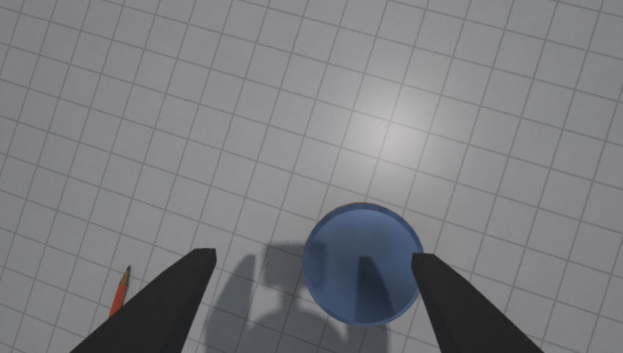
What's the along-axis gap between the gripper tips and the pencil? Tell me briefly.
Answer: Something like 120 millimeters.
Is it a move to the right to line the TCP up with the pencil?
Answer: No.
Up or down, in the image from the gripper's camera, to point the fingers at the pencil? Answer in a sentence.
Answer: Camera frame says down.
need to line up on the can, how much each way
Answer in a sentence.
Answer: Shift 32 millimeters to the right and 73 millimeters down.
